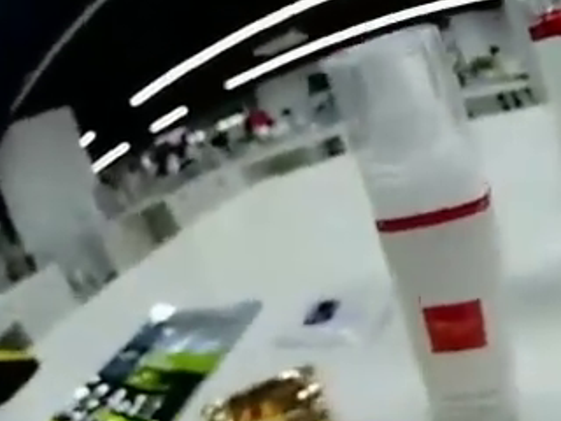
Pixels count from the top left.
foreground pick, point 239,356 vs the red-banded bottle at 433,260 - the red-banded bottle at 433,260
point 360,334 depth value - 19 cm
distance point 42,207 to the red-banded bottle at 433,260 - 451 cm
